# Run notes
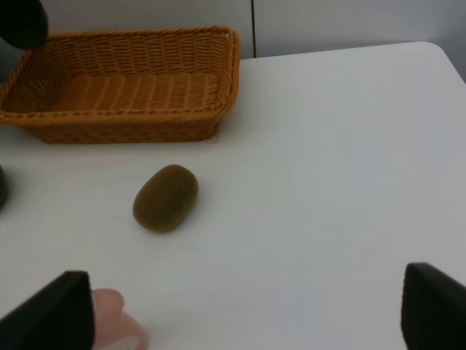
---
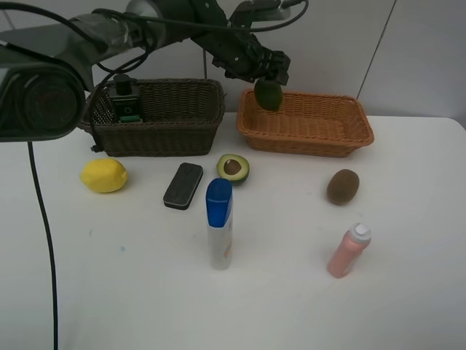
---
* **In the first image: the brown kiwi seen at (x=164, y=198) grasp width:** 8.0 cm.
